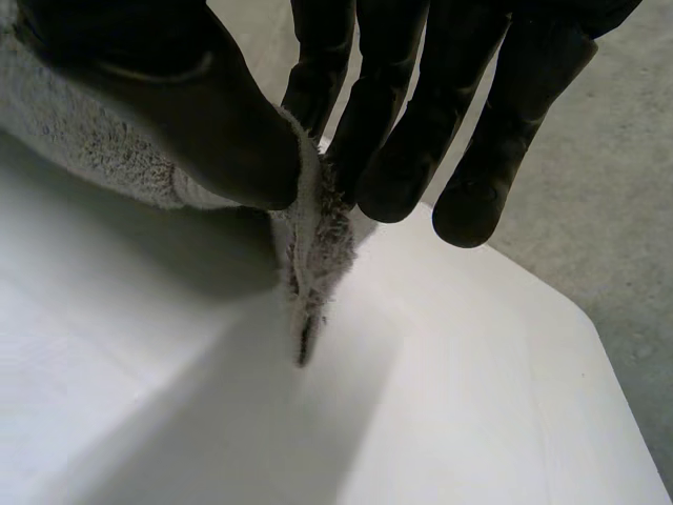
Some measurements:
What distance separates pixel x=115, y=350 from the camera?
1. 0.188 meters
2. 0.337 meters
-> 1.
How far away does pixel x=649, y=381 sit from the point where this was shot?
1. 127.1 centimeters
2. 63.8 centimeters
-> 2.
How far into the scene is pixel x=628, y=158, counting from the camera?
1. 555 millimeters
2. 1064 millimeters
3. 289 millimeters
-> 1.
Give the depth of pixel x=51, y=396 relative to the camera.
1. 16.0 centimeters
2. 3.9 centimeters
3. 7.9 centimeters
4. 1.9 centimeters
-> 1.
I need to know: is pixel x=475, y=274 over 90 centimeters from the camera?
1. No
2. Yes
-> 1.
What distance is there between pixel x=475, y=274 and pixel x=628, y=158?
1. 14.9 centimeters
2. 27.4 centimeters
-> 2.
